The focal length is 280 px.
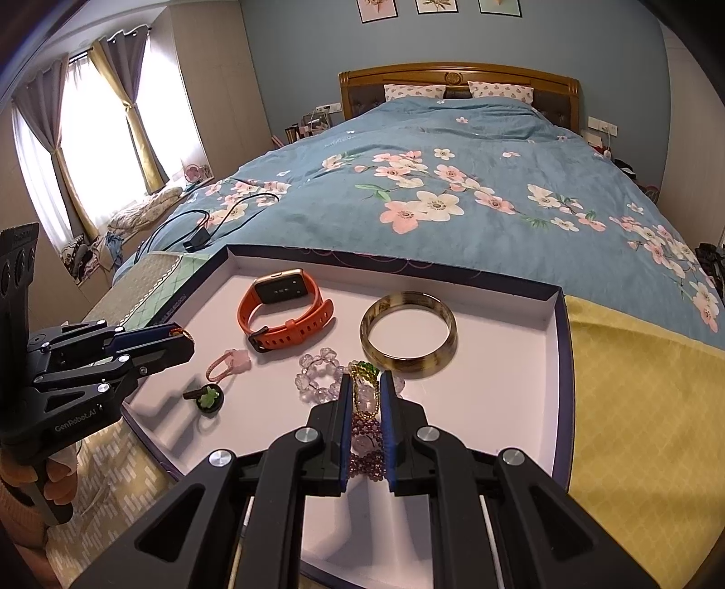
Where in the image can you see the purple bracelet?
(367, 449)

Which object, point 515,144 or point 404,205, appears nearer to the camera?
point 404,205

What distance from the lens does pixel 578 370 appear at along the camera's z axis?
0.135 m

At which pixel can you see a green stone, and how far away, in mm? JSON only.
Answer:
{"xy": [209, 397], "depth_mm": 156}

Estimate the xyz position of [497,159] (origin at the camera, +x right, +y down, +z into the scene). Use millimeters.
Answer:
(410, -475, 692)

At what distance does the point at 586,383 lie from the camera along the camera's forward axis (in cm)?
12.8

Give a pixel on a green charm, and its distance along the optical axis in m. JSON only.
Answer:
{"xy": [365, 385], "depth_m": 0.127}

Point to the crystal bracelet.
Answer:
[317,376]

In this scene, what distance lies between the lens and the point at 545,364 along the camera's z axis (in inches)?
5.72

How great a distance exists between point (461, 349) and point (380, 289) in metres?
0.075

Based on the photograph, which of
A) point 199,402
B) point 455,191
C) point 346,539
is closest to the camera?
point 346,539

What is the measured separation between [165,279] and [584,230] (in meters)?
0.693

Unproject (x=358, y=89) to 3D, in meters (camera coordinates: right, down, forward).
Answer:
(-0.042, -1.737, 1.634)

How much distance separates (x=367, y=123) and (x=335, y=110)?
0.989 meters

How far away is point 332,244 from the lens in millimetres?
415

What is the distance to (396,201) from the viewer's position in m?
0.436

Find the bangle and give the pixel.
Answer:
(408, 333)

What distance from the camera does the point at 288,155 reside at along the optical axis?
40.49 inches

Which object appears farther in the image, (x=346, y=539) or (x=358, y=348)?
(x=358, y=348)

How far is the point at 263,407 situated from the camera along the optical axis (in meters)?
0.158

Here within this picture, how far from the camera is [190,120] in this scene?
154.7cm

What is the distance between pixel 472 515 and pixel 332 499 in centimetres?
9.4

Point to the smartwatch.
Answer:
[283, 313]
